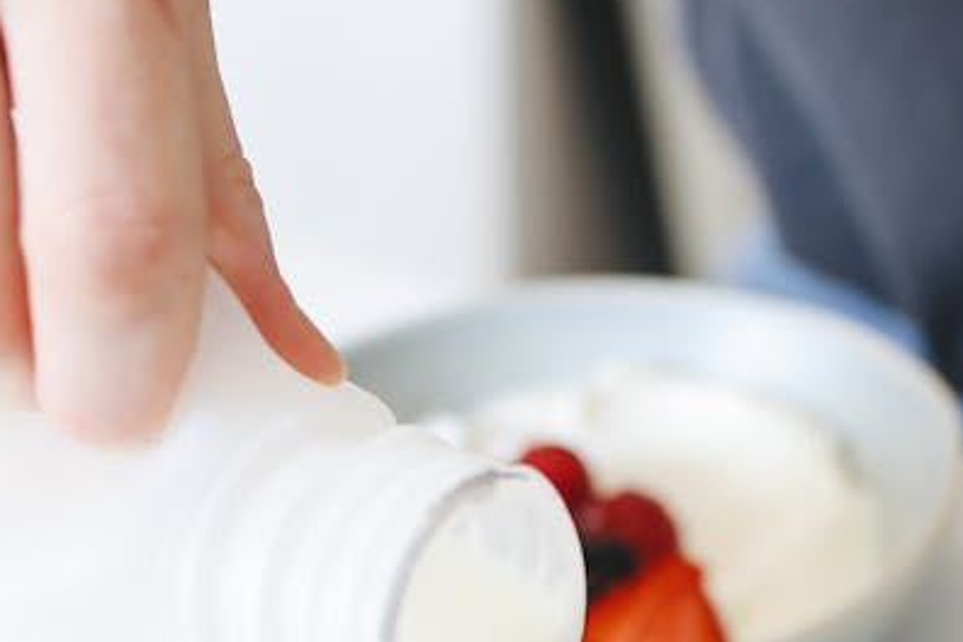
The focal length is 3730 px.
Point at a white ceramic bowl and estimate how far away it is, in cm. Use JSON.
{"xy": [733, 353], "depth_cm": 80.4}
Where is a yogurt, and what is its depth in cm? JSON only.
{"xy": [716, 485], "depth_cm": 76.4}
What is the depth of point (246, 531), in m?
0.49
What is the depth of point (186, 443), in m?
0.49
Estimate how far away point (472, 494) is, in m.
0.49
